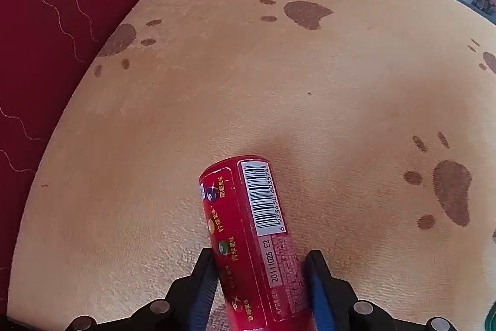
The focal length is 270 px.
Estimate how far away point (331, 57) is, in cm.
17.0
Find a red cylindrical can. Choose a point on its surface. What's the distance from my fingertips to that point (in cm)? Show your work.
Where the fingertips would meet: at (259, 256), depth ≈ 13.1 cm
Red cylindrical can: at (262, 283), depth ≈ 9.8 cm
Ahead = object depth - fingertip depth = 9.8 - 13.1 = -3.3 cm
Right of the fingertips ≈ 0.1 cm
Down from the fingertips ≈ 0.2 cm
Distance = √(ahead² + right² + down²) = √((-3.3)² + 0.1² + 0.2²) = 3.3 cm
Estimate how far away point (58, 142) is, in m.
0.146
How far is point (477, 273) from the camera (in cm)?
12.5
